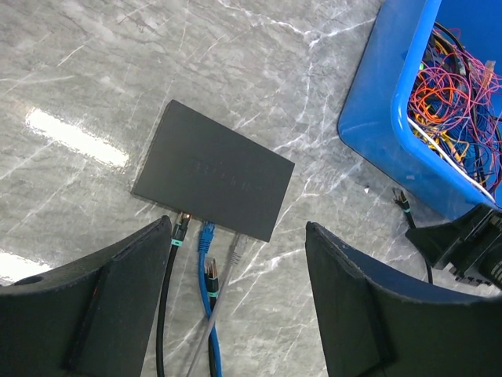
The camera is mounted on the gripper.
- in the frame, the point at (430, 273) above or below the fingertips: below
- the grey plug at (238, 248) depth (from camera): 35.1 cm
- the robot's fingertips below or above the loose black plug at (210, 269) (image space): above
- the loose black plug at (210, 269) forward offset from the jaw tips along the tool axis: 6.8 cm
